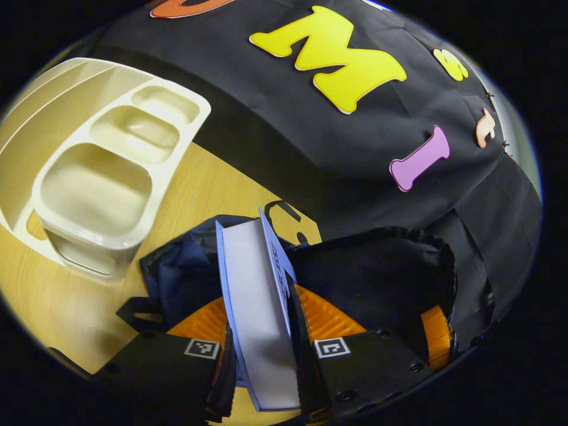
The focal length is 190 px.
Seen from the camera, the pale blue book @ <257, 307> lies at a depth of ten centimetres.
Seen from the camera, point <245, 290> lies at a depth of eleven centimetres.
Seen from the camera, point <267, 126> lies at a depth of forty-one centimetres.
